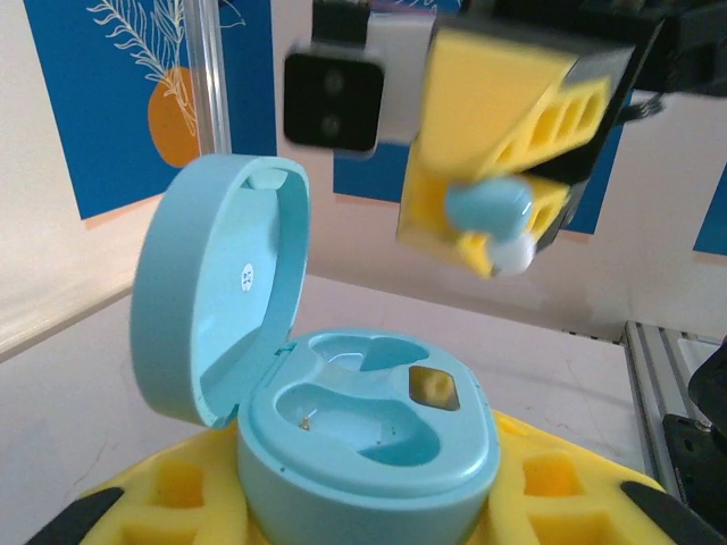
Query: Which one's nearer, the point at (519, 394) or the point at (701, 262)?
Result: the point at (519, 394)
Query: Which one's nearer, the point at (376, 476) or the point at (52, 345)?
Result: the point at (376, 476)
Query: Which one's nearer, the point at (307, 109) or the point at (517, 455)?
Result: the point at (517, 455)
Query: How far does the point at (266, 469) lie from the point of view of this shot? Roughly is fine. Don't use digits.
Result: three inches
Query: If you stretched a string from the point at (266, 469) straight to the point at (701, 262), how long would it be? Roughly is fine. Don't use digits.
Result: twenty-eight inches
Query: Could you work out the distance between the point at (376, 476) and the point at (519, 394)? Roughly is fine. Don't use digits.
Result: twenty inches
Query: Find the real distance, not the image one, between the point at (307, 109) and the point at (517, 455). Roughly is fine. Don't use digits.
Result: six inches
